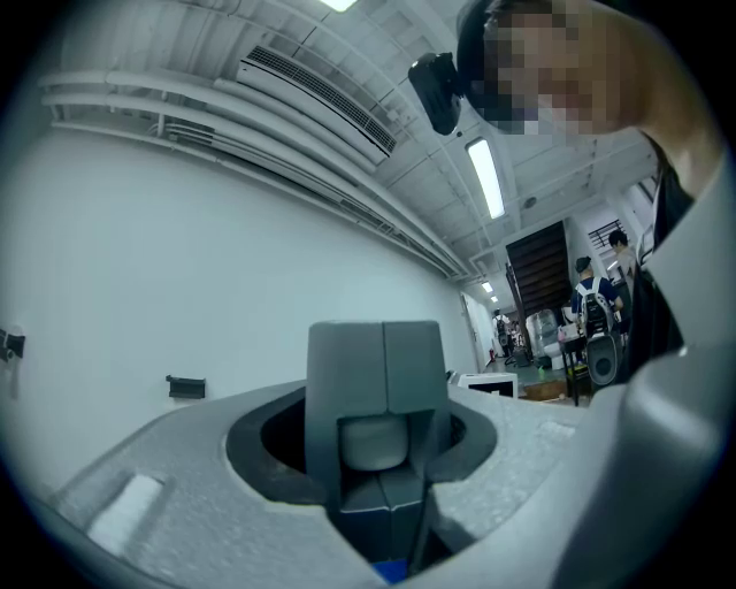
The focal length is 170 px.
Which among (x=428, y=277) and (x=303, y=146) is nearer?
(x=303, y=146)

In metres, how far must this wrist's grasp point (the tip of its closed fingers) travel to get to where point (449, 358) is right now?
2.802

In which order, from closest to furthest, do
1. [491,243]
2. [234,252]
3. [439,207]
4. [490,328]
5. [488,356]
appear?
[234,252]
[439,207]
[491,243]
[488,356]
[490,328]

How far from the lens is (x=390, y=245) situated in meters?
2.291

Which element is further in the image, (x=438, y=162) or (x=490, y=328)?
(x=490, y=328)

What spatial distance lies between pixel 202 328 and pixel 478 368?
4.560 m

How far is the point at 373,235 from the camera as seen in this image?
6.813 feet

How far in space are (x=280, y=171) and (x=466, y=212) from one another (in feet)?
7.793

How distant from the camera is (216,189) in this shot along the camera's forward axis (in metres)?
0.905

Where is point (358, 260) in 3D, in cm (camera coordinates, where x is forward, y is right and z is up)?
(170.1, -5.4, 30.8)

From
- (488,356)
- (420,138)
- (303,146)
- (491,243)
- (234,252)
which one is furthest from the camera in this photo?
(488,356)

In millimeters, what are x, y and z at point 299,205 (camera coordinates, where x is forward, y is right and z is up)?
(1406, -570, 770)

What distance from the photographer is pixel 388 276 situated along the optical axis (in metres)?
1.975

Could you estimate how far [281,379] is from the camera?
863 millimetres

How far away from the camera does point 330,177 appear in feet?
4.083

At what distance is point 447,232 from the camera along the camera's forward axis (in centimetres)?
261.2

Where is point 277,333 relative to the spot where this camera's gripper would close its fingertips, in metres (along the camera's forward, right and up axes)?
(0.840, -0.514, -0.191)

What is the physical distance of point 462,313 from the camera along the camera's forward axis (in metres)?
3.669

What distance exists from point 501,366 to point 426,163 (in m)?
4.681

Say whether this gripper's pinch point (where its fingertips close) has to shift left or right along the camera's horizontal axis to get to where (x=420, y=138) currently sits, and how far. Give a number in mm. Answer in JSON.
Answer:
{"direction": "right", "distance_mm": 512}

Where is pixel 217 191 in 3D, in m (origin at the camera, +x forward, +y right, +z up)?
(0.908, -1.025, 0.706)

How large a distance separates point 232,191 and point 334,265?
988 millimetres

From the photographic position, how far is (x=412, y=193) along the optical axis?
187.8 centimetres

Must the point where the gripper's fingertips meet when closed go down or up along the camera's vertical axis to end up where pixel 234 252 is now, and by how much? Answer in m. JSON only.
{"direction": "up", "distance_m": 0.293}

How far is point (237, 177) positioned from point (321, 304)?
47.91 inches

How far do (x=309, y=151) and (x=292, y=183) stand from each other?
0.376 metres

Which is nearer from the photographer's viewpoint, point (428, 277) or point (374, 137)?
point (374, 137)
